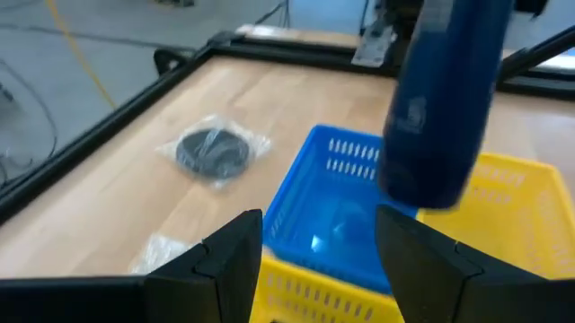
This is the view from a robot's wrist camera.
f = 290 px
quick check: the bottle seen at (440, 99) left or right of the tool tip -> Right
